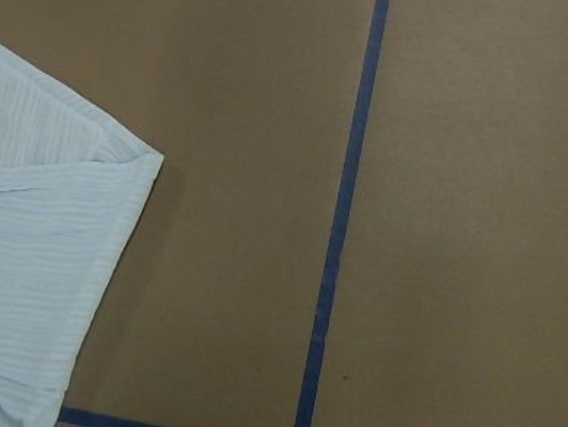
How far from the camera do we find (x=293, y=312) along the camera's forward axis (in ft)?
1.43

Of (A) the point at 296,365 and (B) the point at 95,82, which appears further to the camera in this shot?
(B) the point at 95,82

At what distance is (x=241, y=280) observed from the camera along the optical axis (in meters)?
0.45

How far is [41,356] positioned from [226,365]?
0.394 ft

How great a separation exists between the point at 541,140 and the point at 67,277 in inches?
13.11

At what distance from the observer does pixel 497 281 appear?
437mm

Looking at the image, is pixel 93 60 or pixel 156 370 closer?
pixel 156 370

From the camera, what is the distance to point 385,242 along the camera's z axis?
1.469 feet

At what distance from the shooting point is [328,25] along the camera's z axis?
0.50 m

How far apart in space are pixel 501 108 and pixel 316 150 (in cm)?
13.1

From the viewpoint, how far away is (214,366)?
0.43 meters

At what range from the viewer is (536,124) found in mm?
466

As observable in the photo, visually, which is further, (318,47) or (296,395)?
(318,47)

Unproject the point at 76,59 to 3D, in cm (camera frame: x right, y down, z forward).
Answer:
(-15.5, -11.5, 50.0)

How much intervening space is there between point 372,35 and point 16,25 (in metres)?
0.27

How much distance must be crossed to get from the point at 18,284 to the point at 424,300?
0.27 metres

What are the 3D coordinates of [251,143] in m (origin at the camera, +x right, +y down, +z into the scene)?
(-0.023, -0.049, 0.473)

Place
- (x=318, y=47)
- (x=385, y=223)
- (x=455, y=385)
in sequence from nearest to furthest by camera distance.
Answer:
(x=455, y=385) < (x=385, y=223) < (x=318, y=47)

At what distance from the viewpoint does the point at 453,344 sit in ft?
1.40

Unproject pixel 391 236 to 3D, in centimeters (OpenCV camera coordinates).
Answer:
(7.1, 1.6, 44.9)

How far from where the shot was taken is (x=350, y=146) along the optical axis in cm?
46.9

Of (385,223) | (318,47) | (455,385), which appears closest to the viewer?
(455,385)

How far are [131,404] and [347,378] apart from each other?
5.44 inches
